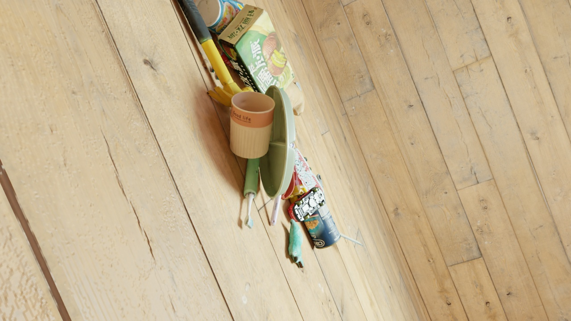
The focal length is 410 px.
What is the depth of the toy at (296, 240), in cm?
92.8
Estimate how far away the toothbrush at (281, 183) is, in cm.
88.9
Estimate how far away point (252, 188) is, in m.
0.803
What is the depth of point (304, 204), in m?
0.996
